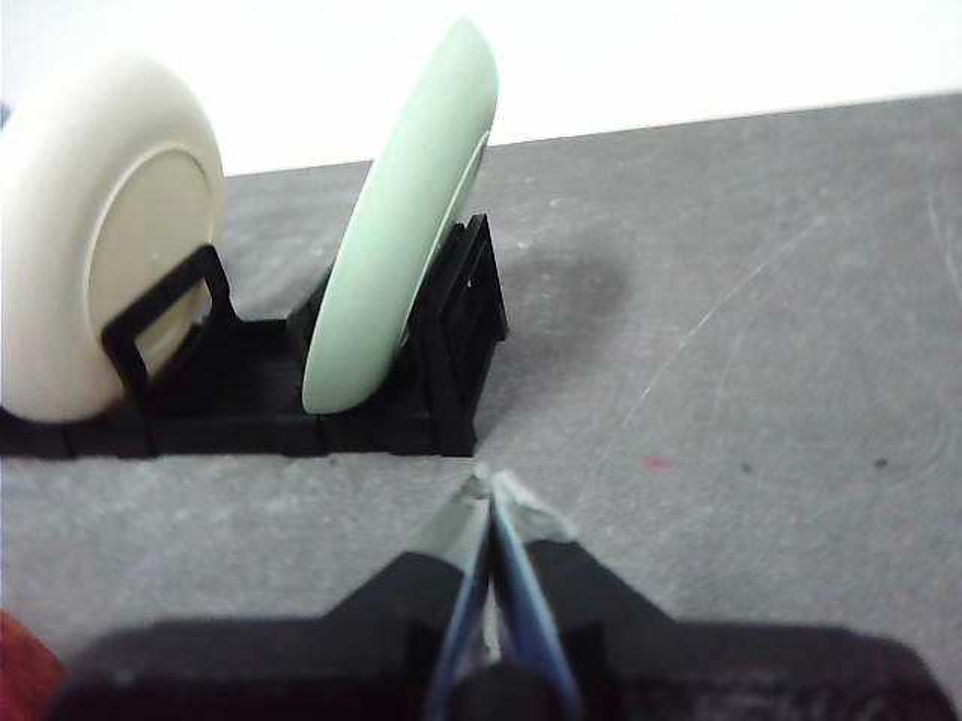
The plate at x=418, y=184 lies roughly 0.145 m from the fingertips.
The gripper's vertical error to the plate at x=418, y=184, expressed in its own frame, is 0.043 m up.
